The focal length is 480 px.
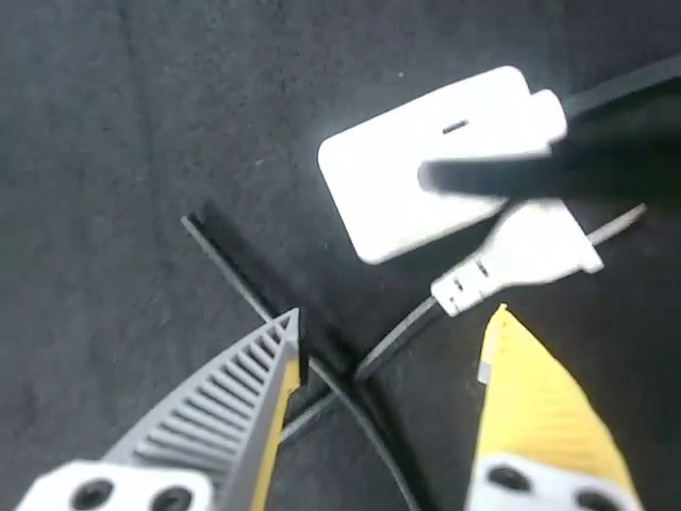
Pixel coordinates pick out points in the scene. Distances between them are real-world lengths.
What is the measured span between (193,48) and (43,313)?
0.08 m

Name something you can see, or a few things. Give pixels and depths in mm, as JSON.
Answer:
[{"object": "white outlet socket", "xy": [383, 159], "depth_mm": 118}]

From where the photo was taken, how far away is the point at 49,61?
12.5 cm

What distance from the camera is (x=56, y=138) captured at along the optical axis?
128mm

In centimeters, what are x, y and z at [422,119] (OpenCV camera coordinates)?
(2.3, -3.1, 11.6)

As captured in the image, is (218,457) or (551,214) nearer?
(218,457)

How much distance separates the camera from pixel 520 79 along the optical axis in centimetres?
11.3

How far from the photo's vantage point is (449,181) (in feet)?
0.38

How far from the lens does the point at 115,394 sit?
5.44 inches

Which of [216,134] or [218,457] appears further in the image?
[216,134]

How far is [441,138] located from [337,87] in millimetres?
29

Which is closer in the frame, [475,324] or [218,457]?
[218,457]

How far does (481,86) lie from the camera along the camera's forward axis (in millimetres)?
114

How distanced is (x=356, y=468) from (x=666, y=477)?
0.271ft

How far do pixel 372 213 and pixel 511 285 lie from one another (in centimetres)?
4.0

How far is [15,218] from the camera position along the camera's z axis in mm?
133

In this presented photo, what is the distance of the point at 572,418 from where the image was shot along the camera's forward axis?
0.09 metres

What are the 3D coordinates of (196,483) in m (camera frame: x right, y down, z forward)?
(-0.019, 0.034, 0.071)
